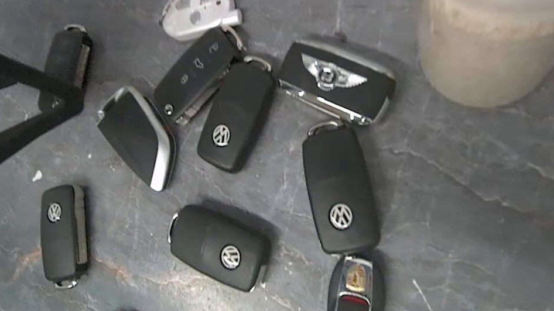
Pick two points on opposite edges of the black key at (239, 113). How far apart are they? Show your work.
Physical span: about 3.5 cm
Edges: (212, 103), (262, 122)
Span in the image = sqrt((262 - 212)^2 + (122 - 103)^2) = 53 px
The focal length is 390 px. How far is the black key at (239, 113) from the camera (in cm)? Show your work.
Distance = focal length * physical span / span in the image = 390 * 3.5 / 53 = 25.8 cm
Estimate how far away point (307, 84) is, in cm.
22.8
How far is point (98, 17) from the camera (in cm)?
32.3
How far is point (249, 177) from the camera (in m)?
0.25
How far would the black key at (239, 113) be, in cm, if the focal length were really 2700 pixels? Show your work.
Distance = focal length * physical span / span in the image = 2700 * 3.5 / 53 = 178.3 cm
